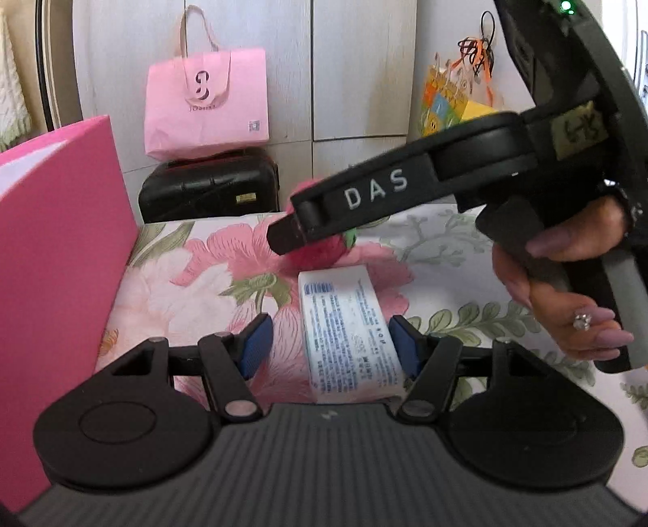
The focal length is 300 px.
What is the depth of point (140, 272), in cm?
19.5
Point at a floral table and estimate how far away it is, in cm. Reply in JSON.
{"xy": [446, 251], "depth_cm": 22.5}
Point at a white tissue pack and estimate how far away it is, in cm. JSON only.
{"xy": [348, 337], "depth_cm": 13.7}
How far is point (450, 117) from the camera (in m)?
0.577
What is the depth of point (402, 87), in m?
0.870
